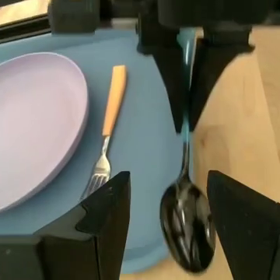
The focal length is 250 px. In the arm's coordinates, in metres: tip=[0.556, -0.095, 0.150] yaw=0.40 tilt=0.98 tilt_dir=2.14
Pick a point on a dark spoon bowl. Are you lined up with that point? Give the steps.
Dark spoon bowl: at (187, 222)
Where the gripper would land if lowered vertically: (185, 220)
Error right in the picture ≈ 0.001 m
Error up in the picture ≈ -0.002 m
Picture right, in the arm's axes = (cos(yaw), sin(yaw)) = (cos(0.40), sin(0.40)) = (0.921, 0.389)
Picture up, in the arm's axes = (-sin(yaw), cos(yaw)) = (-0.389, 0.921)
Move = error right × picture right + error up × picture up = 0.001 × (0.921, 0.389) + (-0.002) × (-0.389, 0.921) = (0.002, -0.001) m
Target = tip + move = (0.556, -0.095) + (0.002, -0.001) = (0.558, -0.096) m
Distance to move = √(0.002² + (-0.001)²) = 0.002 m
Lined up (within 0.02 m)? 0.002 < 0.02, so yes
